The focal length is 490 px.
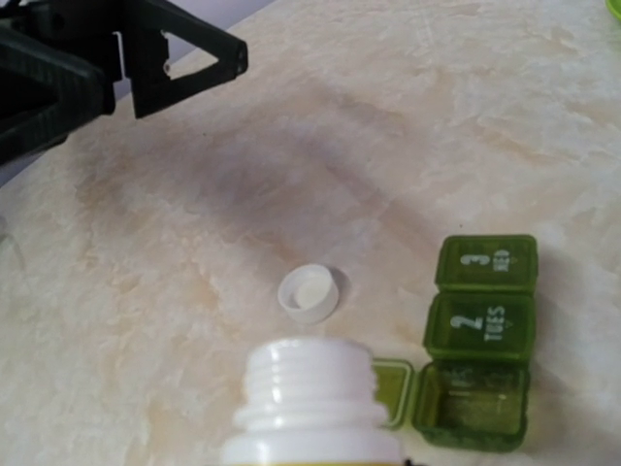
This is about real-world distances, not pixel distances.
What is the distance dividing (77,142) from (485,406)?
56.9cm

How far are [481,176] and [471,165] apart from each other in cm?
1.2

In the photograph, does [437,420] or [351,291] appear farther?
[351,291]

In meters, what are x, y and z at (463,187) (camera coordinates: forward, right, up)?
(0.266, 0.087, 0.025)

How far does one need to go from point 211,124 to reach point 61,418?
28.7 centimetres

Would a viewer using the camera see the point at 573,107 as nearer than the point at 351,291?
No

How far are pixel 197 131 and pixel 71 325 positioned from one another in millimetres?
215

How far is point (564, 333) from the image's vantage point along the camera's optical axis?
0.610ft

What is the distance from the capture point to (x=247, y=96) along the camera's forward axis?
46.2 cm

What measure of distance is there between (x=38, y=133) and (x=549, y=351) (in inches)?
8.14

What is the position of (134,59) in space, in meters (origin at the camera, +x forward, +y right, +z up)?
(0.248, -0.091, 0.093)

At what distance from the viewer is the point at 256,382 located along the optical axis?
0.085 metres

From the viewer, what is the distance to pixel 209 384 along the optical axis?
0.240 metres

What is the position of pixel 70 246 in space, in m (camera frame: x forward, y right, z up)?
(0.400, -0.202, -0.011)

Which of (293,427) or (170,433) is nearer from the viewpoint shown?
(293,427)

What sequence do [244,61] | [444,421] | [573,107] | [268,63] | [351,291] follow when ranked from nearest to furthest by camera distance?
1. [444,421]
2. [244,61]
3. [351,291]
4. [573,107]
5. [268,63]

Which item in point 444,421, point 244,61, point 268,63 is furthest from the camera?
point 268,63

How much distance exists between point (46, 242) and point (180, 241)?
0.177m

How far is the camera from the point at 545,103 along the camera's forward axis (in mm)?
288

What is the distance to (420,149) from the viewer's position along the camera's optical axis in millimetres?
304

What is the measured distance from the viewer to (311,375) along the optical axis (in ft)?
0.264

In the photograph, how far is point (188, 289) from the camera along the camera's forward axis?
298mm

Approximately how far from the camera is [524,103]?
296 millimetres
